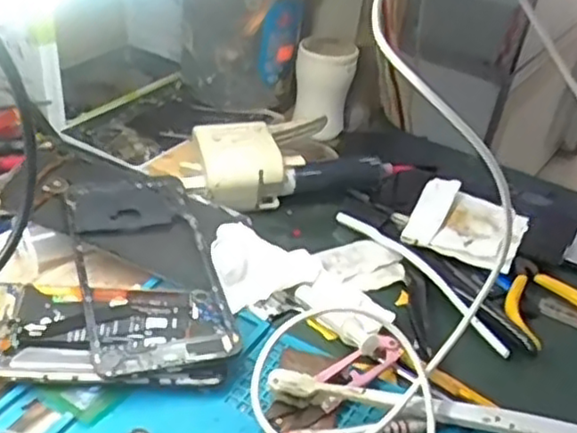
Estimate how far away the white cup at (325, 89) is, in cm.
65.9
